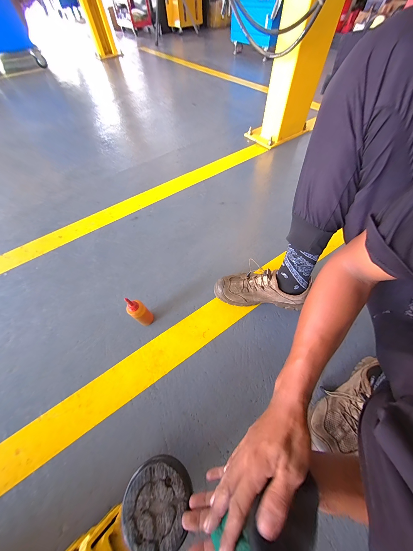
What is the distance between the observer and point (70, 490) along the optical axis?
1.366 feet

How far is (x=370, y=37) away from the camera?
8.58 inches

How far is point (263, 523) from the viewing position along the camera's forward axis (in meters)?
0.20

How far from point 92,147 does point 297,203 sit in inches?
56.46

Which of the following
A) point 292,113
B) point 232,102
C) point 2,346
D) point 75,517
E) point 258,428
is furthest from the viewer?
point 232,102

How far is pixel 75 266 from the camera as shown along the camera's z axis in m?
0.72

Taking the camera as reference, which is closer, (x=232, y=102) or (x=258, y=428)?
(x=258, y=428)

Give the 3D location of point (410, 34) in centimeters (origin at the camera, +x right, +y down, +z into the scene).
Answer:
(21.7, -25.7, 20.0)

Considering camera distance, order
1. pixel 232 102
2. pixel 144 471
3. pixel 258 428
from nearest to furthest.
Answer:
pixel 258 428
pixel 144 471
pixel 232 102

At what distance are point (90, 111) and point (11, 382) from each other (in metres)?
1.92

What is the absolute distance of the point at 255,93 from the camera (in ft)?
5.24

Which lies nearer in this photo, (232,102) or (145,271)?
(145,271)

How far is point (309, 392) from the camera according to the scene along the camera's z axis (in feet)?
0.91

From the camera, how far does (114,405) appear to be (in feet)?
1.59

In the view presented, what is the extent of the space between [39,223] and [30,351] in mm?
602

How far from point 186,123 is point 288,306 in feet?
4.52

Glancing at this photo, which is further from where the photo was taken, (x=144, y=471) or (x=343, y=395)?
(x=343, y=395)

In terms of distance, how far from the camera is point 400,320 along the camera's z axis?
0.32 metres

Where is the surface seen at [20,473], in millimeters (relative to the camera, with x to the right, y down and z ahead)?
(-429, 454, 431)

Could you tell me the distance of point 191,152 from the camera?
1099mm

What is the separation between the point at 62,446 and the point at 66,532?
0.14m

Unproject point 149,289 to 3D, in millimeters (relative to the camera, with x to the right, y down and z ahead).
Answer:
(-198, 49, 645)

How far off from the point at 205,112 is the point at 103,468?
6.233ft
